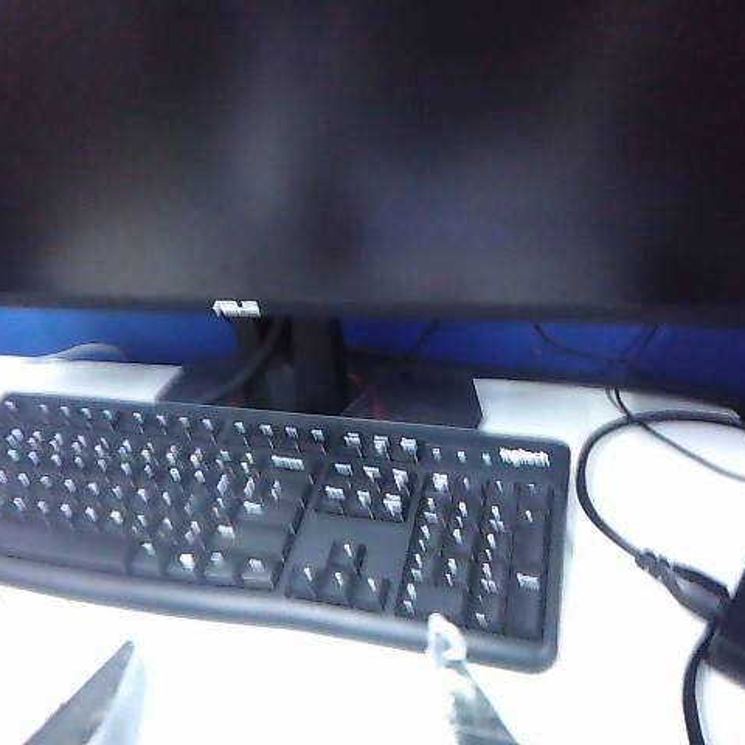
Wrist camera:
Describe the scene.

A black keyboard lies on a white desk in front of a dark monitor on a stand. Black cables run along the right side, and a blue surface is visible behind the desk. Two gripper tips show at the bottom edge.

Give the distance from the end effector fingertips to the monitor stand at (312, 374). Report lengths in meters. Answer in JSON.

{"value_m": 0.40}

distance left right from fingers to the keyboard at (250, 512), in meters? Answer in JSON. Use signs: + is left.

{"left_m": 0.06}

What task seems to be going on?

Unclear; perhaps reaching toward the keyboard.

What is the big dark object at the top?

It is a computer monitor with a dark screen.

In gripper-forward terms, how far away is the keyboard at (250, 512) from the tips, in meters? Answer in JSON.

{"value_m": 0.26}

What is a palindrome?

A palindrome is a word or phrase that reads the same forwards and backwards.

